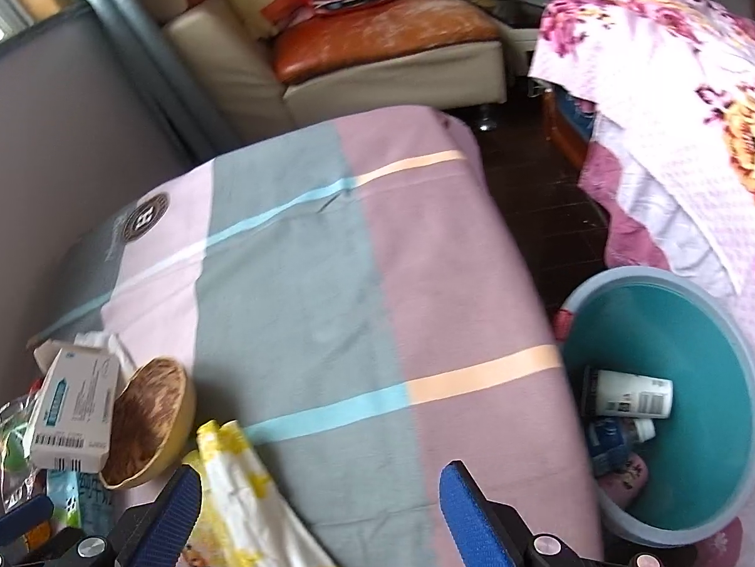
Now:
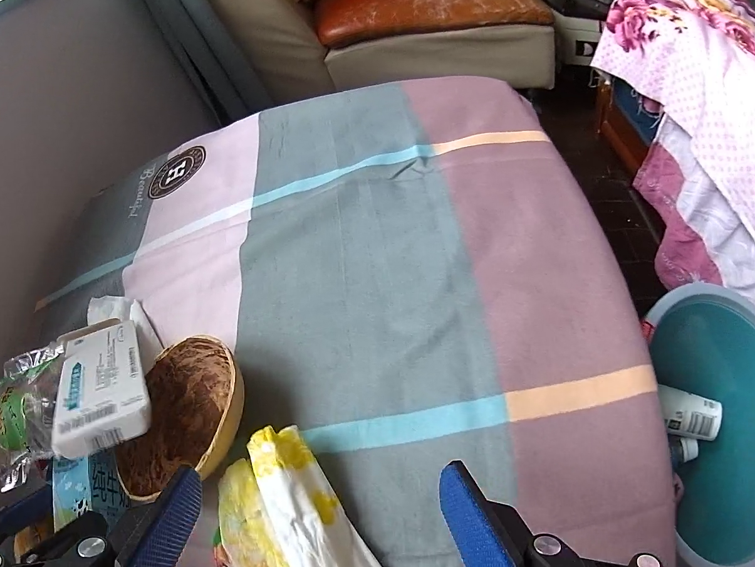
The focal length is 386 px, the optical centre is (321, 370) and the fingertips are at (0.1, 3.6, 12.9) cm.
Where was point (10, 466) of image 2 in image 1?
[14, 486]
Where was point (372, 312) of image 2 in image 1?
[299, 326]
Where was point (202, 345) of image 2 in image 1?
[164, 364]
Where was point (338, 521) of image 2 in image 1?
[270, 495]
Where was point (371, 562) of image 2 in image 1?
[300, 529]
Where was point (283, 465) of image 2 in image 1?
[222, 450]
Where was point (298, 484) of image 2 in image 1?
[235, 465]
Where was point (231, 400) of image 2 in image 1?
[183, 403]
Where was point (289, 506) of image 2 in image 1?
[226, 482]
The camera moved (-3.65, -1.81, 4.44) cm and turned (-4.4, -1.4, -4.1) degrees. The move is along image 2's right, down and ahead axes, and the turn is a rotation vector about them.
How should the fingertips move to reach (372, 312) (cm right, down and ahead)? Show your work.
Same point in image 1: (299, 326)
Lens distortion: small
Without the rotation = (299, 326) rotated by (4.4, 1.4, 4.1) degrees = (313, 295)
Parallax in x = 313 - 372 = -59 px
Pixels from centre = 313 - 321 = -8 px
Depth = (focal length * move right - pixels from centre * move ahead) / parallax = (386 * (-3.65) - (-8) * 4.44) / (-59) = (-1408.9 - (-35.52)) / (-59) = -1373.38 / (-59) = 23.3 cm
Right of the camera = (x - centre x) * depth / focal length = (372 - 321) * 23.3 / 386 = 3.1 cm
Down from the camera = (y - centre y) * depth / focal length = (312 - 370) * 23.3 / 386 = -3.5 cm
Offset = (right, down, depth) - fingertips = (3.1, -3.5, 23.3) - (0.1, 3.6, 12.9) = (3.0, -7.1, 10.4) cm
If I closed now, would that point be between the fingertips? no
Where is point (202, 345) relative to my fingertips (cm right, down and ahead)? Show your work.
Same point in image 1: (164, 364)
Lens distortion: too large to triangulate
Depth by eye ≈ 23.1 cm
Right of the camera ≈ -7.4 cm
Down from the camera ≈ -1.5 cm
Offset = (right, down, depth) - fingertips = (-7.4, -1.5, 23.1) - (0.1, 3.6, 12.9) = (-7.5, -5.1, 10.2) cm
If I closed now, would that point be between the fingertips? no
